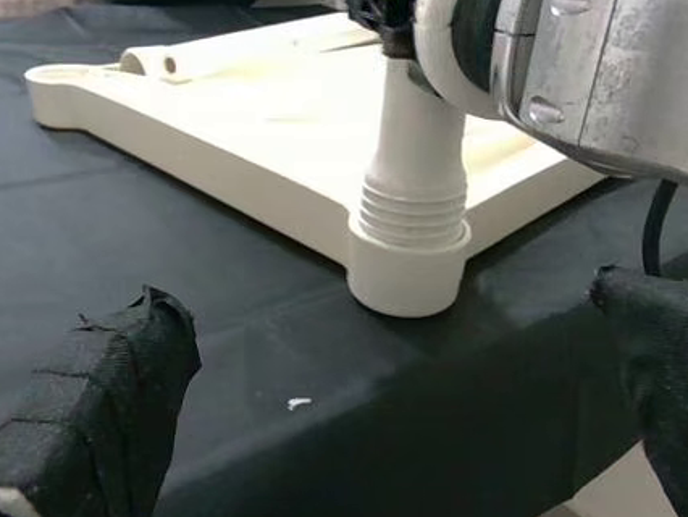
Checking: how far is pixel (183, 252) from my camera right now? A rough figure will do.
35 cm
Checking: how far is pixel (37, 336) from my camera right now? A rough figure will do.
28 cm
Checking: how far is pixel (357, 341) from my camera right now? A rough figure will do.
29 cm
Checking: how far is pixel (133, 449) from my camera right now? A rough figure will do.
8 cm
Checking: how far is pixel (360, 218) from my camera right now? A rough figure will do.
29 cm
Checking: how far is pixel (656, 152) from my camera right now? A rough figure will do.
15 cm
